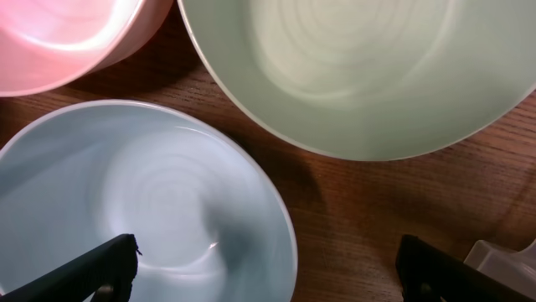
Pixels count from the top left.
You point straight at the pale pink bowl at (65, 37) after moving 9.4 centimeters left and 6.5 centimeters up.
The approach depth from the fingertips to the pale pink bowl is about 6.6 centimeters.
